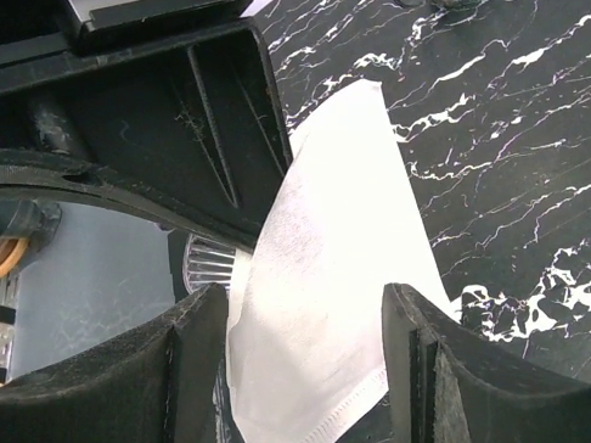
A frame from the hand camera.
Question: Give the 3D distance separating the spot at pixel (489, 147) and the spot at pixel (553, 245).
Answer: 11.1 cm

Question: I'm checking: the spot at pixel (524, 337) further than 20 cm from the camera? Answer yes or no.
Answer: Yes

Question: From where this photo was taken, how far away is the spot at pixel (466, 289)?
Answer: 38.3 cm

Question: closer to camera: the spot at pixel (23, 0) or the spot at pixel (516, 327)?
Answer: The spot at pixel (23, 0)

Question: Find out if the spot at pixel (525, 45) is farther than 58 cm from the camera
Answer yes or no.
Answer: No

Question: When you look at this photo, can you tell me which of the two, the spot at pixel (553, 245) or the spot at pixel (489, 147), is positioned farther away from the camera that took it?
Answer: The spot at pixel (489, 147)

